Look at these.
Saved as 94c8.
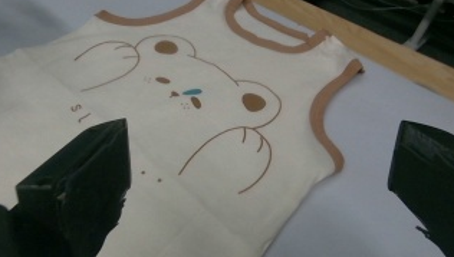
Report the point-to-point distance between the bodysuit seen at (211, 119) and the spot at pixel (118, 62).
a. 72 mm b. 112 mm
b.
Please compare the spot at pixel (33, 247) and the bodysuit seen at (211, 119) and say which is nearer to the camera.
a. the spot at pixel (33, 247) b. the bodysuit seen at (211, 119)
a.
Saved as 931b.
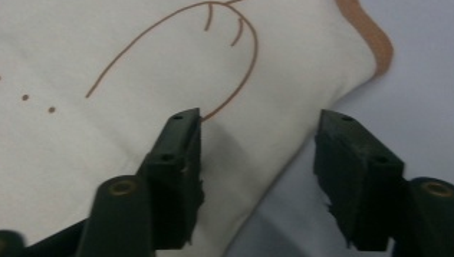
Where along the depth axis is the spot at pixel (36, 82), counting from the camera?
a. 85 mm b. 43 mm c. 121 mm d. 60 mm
c.
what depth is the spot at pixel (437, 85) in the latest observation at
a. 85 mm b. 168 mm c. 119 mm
c.
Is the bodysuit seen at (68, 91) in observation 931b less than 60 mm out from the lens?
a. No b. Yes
a.
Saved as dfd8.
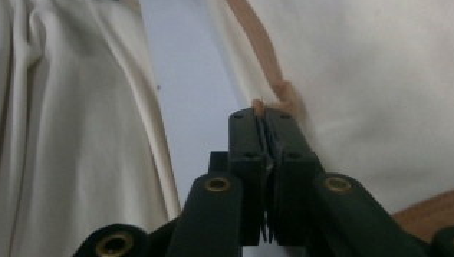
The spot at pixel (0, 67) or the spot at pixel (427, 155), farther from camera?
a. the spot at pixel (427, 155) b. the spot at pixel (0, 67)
b.
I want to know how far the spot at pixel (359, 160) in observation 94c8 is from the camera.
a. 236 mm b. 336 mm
a.
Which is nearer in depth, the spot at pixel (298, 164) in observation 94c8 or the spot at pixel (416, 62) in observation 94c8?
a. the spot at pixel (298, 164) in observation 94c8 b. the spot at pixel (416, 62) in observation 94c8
a.
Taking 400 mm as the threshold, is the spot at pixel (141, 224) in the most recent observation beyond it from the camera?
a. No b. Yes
a.
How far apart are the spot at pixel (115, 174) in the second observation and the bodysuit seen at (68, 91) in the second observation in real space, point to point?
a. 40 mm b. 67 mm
a.
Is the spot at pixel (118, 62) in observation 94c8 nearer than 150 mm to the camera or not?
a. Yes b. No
b.
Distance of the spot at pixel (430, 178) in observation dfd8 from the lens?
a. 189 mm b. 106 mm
b.
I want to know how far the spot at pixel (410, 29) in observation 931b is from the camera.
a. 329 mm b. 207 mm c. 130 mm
c.
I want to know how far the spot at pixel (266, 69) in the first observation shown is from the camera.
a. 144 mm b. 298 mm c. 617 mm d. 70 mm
b.
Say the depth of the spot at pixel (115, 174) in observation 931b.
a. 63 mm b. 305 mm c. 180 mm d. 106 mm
d.
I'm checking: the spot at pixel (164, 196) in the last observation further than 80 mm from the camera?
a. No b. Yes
b.
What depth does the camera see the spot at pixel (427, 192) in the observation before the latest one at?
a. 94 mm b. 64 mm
b.
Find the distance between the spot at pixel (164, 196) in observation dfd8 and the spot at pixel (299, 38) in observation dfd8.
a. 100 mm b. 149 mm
a.
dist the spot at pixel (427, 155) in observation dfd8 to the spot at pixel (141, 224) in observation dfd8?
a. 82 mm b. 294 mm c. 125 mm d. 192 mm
c.
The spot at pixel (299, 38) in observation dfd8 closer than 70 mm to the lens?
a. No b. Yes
a.
